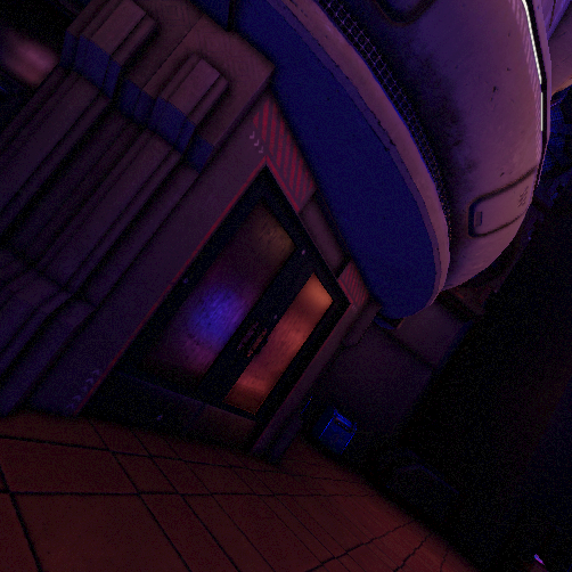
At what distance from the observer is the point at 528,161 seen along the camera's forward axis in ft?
10.8

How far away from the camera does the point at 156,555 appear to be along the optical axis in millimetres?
1912

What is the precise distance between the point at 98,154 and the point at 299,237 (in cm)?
213

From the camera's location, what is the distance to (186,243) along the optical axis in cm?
286

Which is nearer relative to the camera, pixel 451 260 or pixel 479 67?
pixel 479 67

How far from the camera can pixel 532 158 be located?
10.9ft

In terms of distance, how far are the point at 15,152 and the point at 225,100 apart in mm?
1402

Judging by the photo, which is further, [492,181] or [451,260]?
[451,260]

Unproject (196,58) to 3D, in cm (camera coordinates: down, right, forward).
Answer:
(-147, -59, 242)

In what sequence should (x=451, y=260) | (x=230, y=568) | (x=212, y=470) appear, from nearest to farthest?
1. (x=230, y=568)
2. (x=212, y=470)
3. (x=451, y=260)

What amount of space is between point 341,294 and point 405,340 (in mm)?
7616

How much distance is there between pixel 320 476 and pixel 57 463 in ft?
18.6

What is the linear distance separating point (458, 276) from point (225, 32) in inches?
151

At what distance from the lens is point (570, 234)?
47.3ft

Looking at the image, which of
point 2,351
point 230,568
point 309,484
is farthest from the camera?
point 309,484

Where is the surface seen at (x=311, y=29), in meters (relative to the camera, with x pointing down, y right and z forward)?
(-1.55, 0.15, 2.32)

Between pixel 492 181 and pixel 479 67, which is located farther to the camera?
pixel 492 181

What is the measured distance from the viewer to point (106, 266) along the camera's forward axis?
245cm

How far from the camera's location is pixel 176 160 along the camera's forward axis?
8.25ft

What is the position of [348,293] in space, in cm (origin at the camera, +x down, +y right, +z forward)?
(12, 86, 520)

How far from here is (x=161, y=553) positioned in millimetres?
1953

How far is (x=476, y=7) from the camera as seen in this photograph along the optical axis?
247 centimetres

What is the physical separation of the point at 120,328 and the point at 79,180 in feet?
3.56
